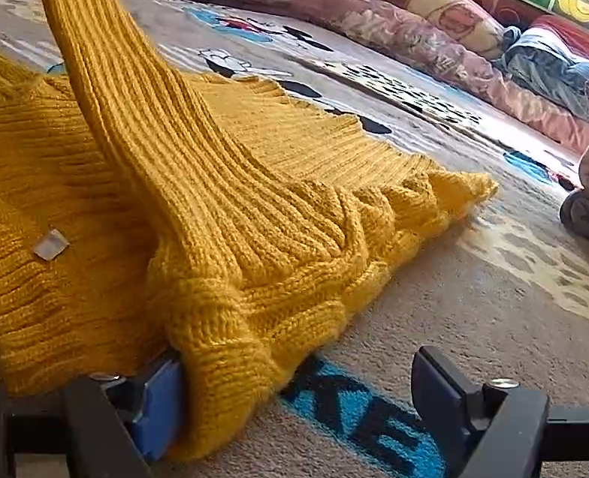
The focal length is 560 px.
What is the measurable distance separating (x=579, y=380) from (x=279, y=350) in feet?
0.60

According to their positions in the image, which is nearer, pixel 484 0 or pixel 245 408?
pixel 245 408

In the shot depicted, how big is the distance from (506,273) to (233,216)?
23.2 cm

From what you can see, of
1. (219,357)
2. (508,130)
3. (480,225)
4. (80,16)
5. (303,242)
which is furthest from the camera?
(508,130)

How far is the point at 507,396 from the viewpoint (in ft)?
0.29

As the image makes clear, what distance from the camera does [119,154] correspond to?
177mm

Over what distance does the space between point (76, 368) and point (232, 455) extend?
51 millimetres

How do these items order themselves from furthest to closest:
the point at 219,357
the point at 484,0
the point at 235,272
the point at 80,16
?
the point at 484,0
the point at 80,16
the point at 235,272
the point at 219,357

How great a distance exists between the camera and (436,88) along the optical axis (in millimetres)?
1130

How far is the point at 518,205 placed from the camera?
499 millimetres

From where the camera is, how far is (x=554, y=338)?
0.28m

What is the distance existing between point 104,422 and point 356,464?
0.11 m

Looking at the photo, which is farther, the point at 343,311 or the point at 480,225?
the point at 480,225

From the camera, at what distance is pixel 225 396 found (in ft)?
0.42

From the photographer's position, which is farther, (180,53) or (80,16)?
(180,53)

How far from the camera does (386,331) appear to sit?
236 mm

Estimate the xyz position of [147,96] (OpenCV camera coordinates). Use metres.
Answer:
(-0.053, -0.052, 0.195)

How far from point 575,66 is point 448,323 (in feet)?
4.00

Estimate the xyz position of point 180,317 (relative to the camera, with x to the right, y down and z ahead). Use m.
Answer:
(-0.028, 0.019, 0.135)

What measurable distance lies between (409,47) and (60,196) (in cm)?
126.2

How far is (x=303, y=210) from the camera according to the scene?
193 mm

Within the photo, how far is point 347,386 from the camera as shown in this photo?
0.642ft

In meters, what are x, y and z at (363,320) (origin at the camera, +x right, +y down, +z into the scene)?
(0.029, 0.035, 0.237)
